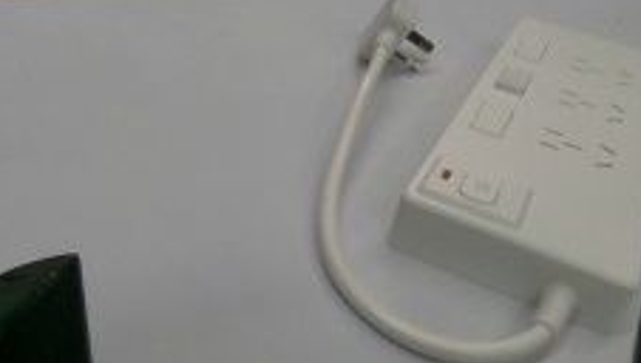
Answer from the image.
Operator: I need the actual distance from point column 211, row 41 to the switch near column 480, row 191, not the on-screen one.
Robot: 7.8in.
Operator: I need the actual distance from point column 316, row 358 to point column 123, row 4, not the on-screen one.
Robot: 11.0in.
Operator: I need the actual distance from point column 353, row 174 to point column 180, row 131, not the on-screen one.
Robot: 3.2in.
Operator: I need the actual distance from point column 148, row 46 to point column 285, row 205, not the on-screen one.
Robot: 5.9in.
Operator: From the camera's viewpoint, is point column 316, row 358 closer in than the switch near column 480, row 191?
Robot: Yes.
